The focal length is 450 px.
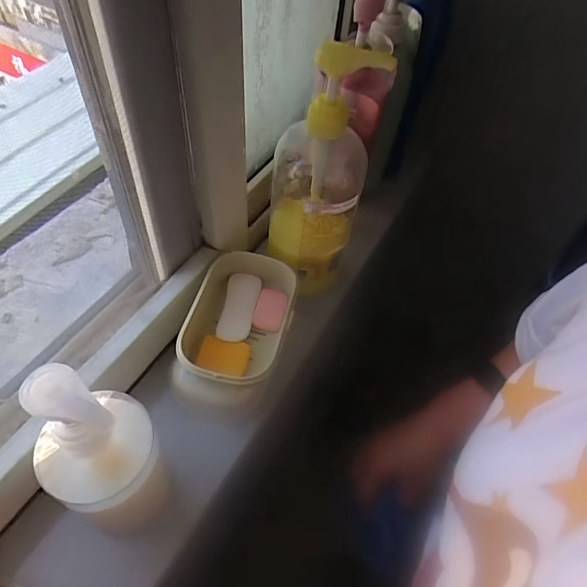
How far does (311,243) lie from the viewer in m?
0.439

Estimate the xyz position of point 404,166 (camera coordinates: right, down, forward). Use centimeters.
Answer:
(15.7, -17.9, 63.3)

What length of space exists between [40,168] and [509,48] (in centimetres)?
68.7

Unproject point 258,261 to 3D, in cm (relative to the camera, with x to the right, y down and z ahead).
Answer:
(-3.5, -3.2, 45.2)

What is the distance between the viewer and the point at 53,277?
1.752ft

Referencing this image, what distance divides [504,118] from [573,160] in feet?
0.421

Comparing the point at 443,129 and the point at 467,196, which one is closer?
the point at 443,129

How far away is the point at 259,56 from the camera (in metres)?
0.417

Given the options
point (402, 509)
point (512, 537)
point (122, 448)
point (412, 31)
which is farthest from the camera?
point (412, 31)

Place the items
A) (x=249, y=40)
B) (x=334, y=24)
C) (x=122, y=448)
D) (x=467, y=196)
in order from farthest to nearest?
1. (x=467, y=196)
2. (x=334, y=24)
3. (x=249, y=40)
4. (x=122, y=448)

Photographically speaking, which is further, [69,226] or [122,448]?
[69,226]

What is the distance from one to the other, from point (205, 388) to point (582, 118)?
62.4cm

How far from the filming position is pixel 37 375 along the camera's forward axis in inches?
9.16

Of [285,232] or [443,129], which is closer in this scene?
[285,232]

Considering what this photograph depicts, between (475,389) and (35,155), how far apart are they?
710mm

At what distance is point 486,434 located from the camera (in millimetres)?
297

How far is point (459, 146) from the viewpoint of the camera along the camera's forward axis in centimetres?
64.4

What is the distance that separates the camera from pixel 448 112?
23.58 inches

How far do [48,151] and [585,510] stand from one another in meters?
0.788

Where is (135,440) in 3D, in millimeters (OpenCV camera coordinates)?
(-109, 101, 309)

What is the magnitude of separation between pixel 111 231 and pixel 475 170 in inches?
20.76

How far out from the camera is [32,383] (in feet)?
0.756

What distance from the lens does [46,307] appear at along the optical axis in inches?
19.88
